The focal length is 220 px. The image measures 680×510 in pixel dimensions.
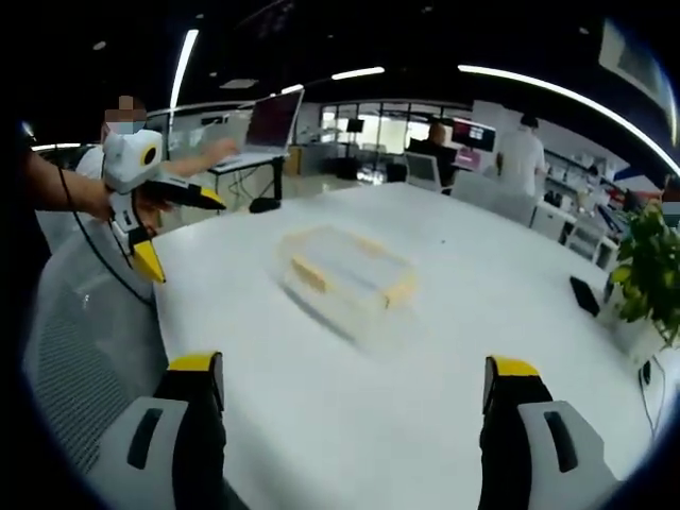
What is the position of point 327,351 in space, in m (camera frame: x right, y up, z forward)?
(-0.024, -0.104, 0.237)

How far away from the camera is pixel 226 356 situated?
0.209 m

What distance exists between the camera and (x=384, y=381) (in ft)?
0.675

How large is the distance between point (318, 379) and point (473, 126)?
3.714 m

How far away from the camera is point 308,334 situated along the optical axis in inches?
10.07

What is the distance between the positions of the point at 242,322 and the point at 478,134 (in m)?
3.687

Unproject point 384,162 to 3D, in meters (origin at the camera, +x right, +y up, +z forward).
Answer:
(0.811, 2.244, 4.854)

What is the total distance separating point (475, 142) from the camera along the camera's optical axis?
2.682 meters

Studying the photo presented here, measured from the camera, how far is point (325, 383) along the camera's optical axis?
201 millimetres

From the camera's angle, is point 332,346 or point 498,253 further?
point 498,253

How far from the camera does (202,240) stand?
436 mm

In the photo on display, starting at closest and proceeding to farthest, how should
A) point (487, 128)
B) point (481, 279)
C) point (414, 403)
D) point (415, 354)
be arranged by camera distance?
point (414, 403) < point (415, 354) < point (481, 279) < point (487, 128)

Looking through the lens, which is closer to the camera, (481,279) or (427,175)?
(481,279)

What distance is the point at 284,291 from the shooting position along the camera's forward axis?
318 millimetres

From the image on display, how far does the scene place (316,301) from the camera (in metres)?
0.306

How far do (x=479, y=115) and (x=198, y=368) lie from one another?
19.722 feet

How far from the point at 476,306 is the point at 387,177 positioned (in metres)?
4.505
